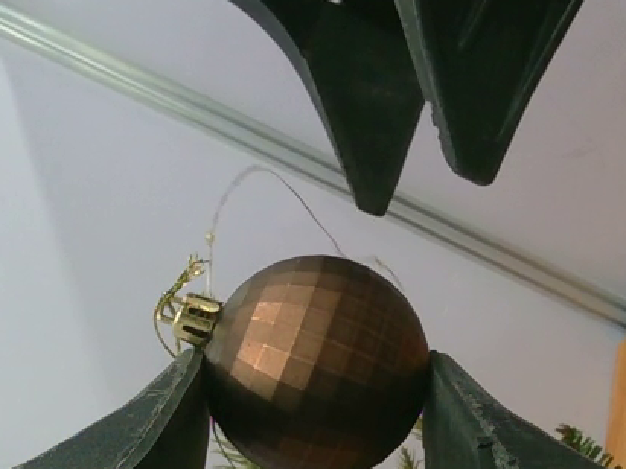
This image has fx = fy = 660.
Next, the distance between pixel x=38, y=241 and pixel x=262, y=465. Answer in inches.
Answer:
25.9 inches.
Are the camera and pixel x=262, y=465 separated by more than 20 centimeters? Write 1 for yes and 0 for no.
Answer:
0
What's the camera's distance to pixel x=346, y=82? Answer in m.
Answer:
0.276 meters.
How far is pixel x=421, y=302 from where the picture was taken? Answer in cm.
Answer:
80.6 centimeters.
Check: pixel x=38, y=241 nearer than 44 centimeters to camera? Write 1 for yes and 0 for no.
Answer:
0
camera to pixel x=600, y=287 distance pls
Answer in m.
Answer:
0.845 meters.
